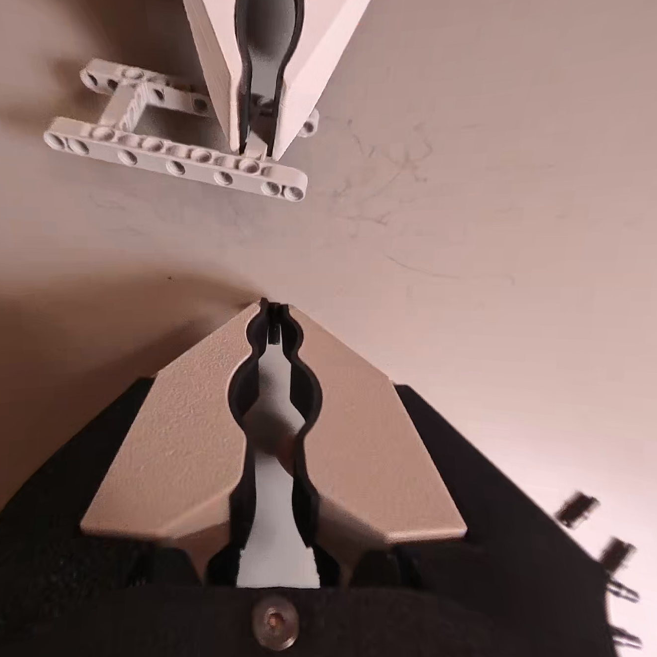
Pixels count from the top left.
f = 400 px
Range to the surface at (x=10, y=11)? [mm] 152 mm
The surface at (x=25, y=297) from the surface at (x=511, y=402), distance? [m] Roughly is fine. 0.20 m
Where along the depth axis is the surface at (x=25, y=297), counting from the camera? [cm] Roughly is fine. 14 cm
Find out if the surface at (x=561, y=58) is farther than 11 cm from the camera yes
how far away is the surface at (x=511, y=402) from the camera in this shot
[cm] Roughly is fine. 18 cm
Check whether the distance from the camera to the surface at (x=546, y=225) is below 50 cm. yes
